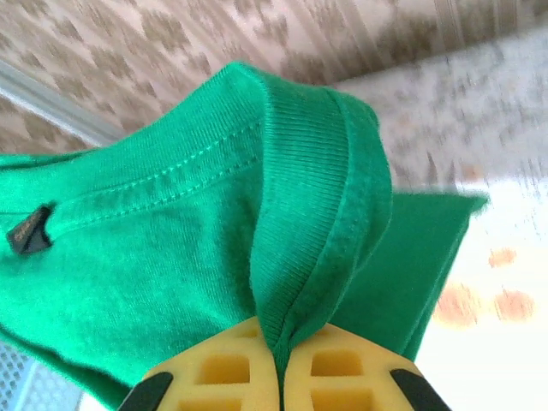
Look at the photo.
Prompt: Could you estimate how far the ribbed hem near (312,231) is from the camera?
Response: Looks like 7 centimetres.

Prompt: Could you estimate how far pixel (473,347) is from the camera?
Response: Looks like 25 centimetres.

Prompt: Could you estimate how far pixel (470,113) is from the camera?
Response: Looks like 33 centimetres.

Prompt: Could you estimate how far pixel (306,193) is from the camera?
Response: Looks like 7 centimetres.

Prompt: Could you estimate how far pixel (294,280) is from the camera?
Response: Looks like 7 centimetres.

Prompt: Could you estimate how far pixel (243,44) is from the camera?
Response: Looks like 44 centimetres.

